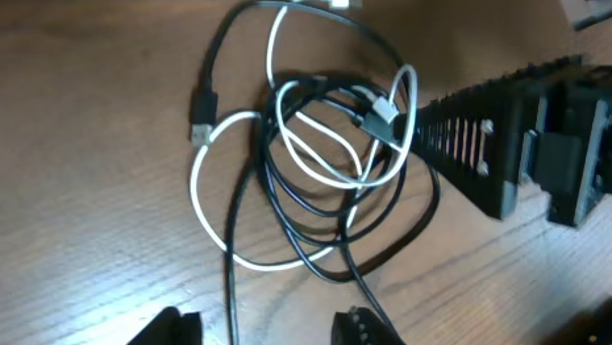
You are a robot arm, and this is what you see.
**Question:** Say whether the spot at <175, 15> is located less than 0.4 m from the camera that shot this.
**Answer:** Yep.

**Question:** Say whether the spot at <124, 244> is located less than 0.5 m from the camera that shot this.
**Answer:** Yep.

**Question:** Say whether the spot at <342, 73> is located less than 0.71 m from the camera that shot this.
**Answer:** Yep.

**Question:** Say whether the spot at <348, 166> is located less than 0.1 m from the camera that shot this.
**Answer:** Nope.

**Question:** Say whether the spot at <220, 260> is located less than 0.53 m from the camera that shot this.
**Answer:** Yep.

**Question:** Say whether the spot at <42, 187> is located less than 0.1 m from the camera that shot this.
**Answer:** Nope.

